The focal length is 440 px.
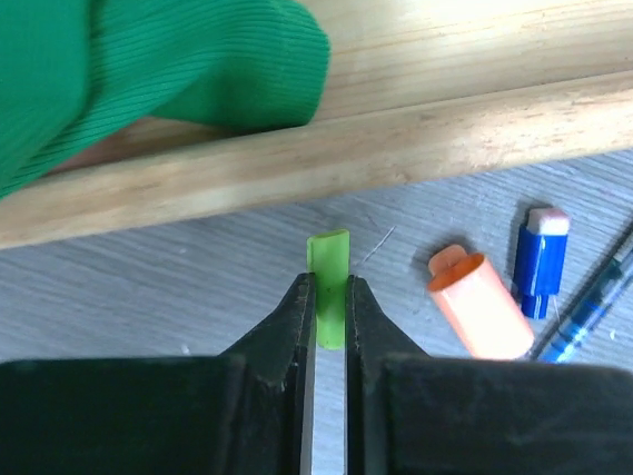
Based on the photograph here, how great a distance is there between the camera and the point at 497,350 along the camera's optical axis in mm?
152

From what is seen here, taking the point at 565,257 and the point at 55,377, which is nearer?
the point at 55,377

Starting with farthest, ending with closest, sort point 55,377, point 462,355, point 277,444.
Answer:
point 462,355, point 277,444, point 55,377

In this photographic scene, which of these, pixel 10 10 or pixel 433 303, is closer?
pixel 10 10

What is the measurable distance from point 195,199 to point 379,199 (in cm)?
7.3

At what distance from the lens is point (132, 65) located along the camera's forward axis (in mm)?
104

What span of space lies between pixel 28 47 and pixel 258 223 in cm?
8.5

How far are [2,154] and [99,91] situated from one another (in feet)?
0.081

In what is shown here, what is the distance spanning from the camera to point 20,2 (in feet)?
0.302

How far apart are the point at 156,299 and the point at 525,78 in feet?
0.503

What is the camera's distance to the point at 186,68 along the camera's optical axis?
0.336 feet

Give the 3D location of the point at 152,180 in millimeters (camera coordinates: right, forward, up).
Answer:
(-38, 104, 13)

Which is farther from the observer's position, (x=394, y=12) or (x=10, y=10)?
(x=394, y=12)

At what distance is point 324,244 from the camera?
13.5 centimetres

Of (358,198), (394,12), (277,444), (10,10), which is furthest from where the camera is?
(358,198)

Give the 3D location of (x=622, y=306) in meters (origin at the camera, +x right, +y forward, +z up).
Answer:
(0.119, 0.165, -0.027)

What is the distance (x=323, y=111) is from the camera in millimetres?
142

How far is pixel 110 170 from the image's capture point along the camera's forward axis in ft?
0.344

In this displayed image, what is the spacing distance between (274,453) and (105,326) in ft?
0.451

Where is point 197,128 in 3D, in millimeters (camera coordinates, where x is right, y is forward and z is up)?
(-39, 146, 36)

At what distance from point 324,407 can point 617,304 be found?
12.4cm

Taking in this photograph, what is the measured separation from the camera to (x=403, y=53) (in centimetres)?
13.6

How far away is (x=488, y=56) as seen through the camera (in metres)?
0.136
